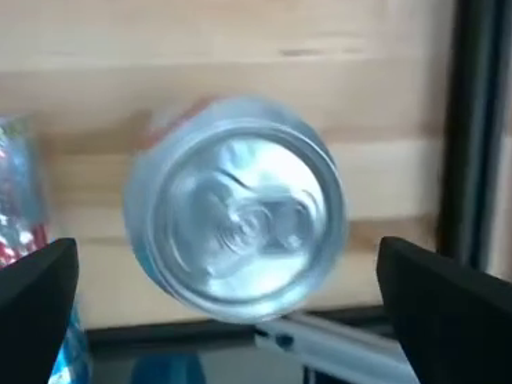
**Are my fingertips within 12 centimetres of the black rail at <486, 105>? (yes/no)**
no

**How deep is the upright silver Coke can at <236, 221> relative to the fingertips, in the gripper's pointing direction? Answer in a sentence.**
The forward distance from the fingertips along the gripper's pointing direction to the upright silver Coke can at <236, 221> is 38 millimetres.

